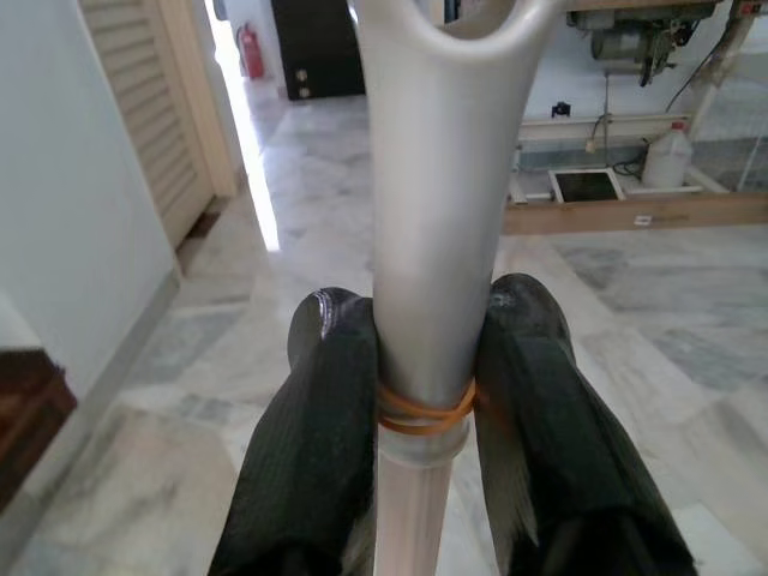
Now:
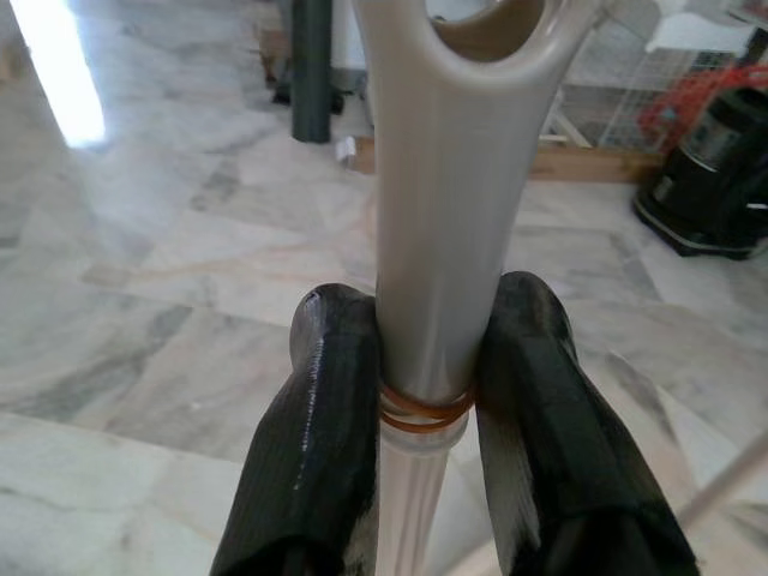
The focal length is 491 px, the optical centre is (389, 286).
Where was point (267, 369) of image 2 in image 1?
hidden
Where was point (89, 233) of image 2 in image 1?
[293, 290]
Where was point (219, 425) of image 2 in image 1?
hidden
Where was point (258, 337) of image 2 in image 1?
hidden
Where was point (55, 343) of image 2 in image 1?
[276, 364]
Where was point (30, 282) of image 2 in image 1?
[257, 324]
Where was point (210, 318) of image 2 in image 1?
hidden
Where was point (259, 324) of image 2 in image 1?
hidden
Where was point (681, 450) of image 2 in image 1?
out of view
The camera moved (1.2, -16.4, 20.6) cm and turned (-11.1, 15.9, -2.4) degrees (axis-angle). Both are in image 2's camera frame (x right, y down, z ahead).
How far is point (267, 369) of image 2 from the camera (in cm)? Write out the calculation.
Same point in image 1: hidden, so can't triangulate
Depth by eye ≈ 95.6 cm
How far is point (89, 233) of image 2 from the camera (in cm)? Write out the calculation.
Same point in image 1: (293, 290)
Lens distortion: small
Corrected for the turn = (293, 290) rotated by (11.1, -15.9, 2.4) degrees = (137, 181)
Parallax in y = 181 - 233 = -52 px
Pixels from centre = 181 - 286 = -105 px
Depth = (focal length · move down - pixels from centre · move ahead) / parallax = (491 · (-16.4) - (-105) · 20.6) / (-52) = (-8052.4 - (-2163)) / (-52) = -5889.4 / (-52) = 113.3 cm
